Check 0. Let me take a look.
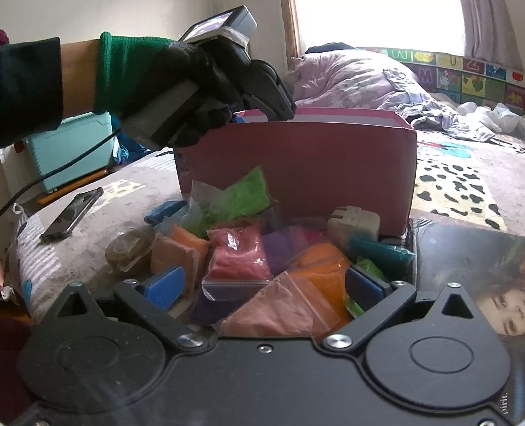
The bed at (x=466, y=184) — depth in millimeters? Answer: 312 millimetres
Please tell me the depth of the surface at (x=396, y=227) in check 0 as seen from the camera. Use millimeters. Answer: 215 millimetres
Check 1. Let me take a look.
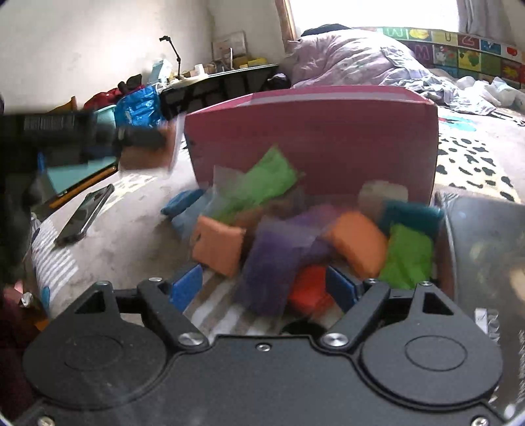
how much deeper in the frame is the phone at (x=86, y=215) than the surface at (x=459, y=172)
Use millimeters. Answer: 77 millimetres
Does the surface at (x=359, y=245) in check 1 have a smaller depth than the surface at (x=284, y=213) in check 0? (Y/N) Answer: Y
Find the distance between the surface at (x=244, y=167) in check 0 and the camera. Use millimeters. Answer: 255 millimetres
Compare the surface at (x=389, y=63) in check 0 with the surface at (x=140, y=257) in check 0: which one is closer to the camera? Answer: the surface at (x=140, y=257) in check 0
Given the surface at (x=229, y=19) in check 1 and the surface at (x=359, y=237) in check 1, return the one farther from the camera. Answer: the surface at (x=229, y=19) in check 1
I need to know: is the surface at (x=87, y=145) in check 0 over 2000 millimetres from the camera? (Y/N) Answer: N
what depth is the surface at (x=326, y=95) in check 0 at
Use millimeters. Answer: 1095 millimetres
